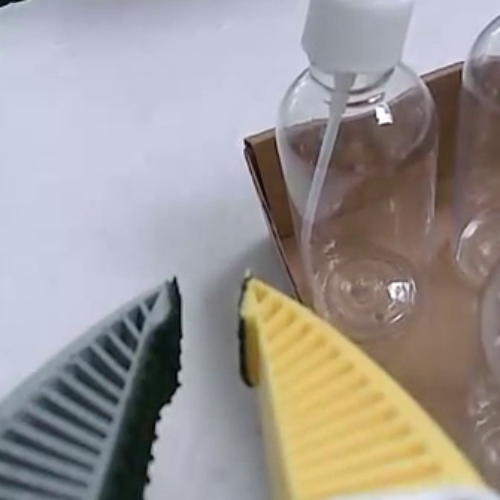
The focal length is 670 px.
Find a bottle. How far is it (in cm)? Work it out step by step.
Pixel: (357, 127)
Opposite edges: (288, 90), (427, 91)
Span in the image = √((427 - 288)² + (91 - 90)²) = 139 px
Physical span ≈ 3.4 cm
Depth = focal length · physical span / span in the image = 670 · 3.4 / 139 = 16.4 cm
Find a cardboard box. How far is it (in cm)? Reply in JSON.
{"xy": [430, 358], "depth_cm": 21.7}
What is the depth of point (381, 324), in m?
0.222
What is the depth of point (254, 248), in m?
0.255
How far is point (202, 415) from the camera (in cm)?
21.6
